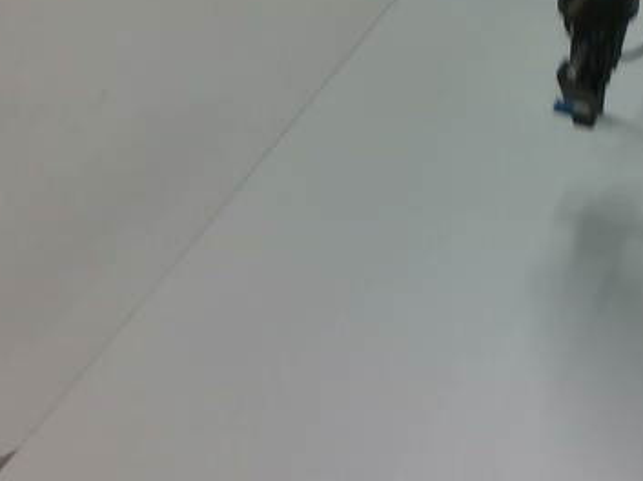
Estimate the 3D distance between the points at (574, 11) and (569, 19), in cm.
1.1
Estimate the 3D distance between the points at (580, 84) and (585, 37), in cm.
4.2
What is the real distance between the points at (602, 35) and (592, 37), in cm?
2.3
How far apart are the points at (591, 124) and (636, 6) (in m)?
0.139
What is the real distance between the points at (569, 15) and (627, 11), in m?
0.051
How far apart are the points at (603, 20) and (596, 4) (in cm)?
1.8
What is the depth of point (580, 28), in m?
0.985
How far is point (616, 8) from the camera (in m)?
0.970
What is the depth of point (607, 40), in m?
1.008
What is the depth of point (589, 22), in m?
0.979
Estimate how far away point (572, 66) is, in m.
0.991
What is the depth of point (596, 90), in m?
1.042
